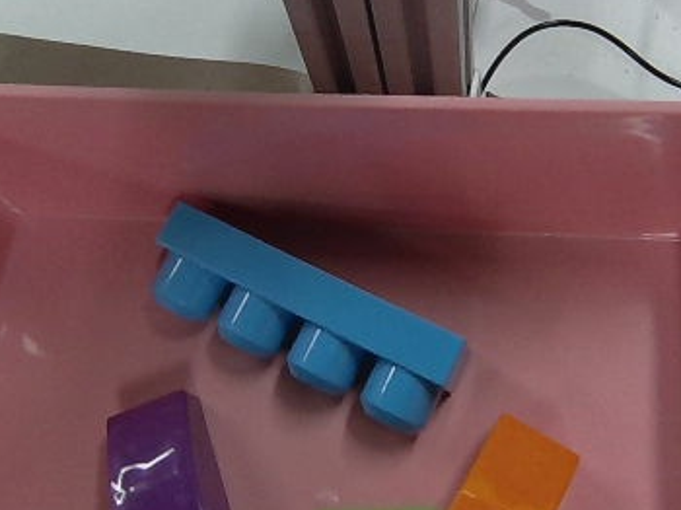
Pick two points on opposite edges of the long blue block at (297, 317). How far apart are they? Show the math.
True size ≈ 12.1 cm
Edges: (168, 253), (443, 390)
Apparent size = √((443 − 168)² + (390 − 253)²) = 307 px
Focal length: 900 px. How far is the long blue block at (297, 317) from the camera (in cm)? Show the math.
Depth = focal length × true size ÷ apparent size = 900 × 12.1 ÷ 307 = 35.5 cm
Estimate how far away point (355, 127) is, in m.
0.306
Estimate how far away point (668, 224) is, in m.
0.356
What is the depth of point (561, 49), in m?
0.530
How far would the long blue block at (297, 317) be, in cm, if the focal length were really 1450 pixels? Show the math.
Depth = focal length × true size ÷ apparent size = 1450 × 12.1 ÷ 307 = 57.1 cm
